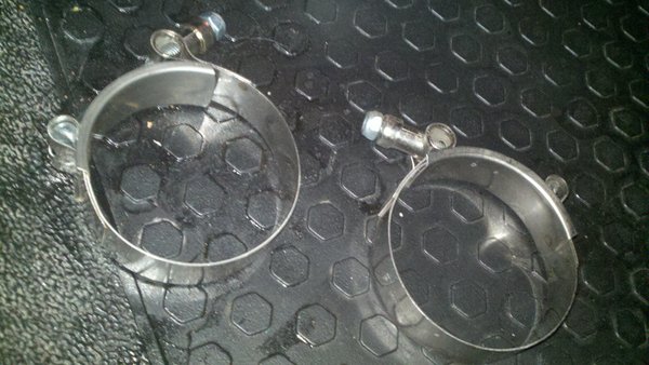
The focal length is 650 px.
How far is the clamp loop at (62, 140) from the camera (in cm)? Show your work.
Endpoints: (64, 114), (61, 171)
True span ≈ 2.2 cm
Apparent span = sqrt((64 - 61)^2 + (171 - 114)^2) = 57 px
Depth = focal length * true span / apparent span = 650 * 2.2 / 57 = 25.1 cm
